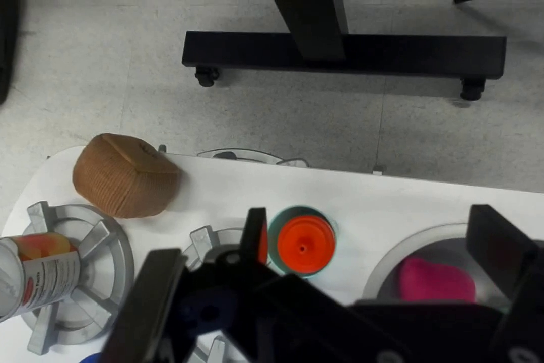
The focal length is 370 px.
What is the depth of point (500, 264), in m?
0.126
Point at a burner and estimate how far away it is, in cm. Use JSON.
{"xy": [73, 320], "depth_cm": 35.2}
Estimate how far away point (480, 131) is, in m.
0.736
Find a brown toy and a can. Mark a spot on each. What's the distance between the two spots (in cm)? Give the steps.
Brown toy: at (124, 175), depth ≈ 27.8 cm
Can: at (30, 263), depth ≈ 28.8 cm
Gap across the image ≈ 10.4 cm
Depth gap = 28.8 − 27.8 = 1.0 cm
Total distance = √(gap across the image² + depth gap²) = √(10.4² + 1.0²) = 10.4 cm
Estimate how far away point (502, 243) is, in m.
0.125
